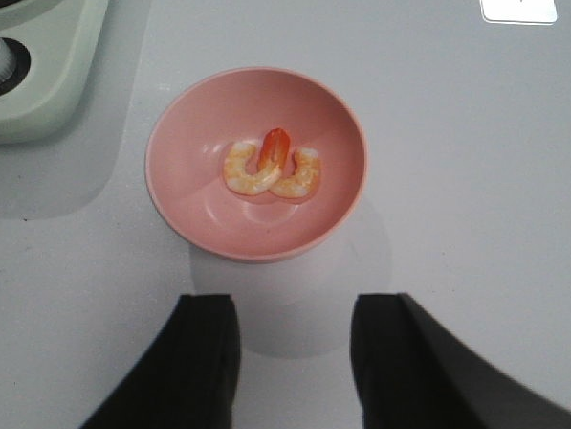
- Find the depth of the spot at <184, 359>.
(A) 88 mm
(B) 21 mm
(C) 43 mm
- A
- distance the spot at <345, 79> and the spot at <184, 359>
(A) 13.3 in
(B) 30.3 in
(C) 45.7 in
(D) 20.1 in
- A
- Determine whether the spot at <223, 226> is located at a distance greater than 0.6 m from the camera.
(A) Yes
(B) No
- B
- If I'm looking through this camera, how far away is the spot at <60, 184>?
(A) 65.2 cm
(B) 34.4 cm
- B
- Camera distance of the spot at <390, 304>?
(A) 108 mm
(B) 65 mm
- A
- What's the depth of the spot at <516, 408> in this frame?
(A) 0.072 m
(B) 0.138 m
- A
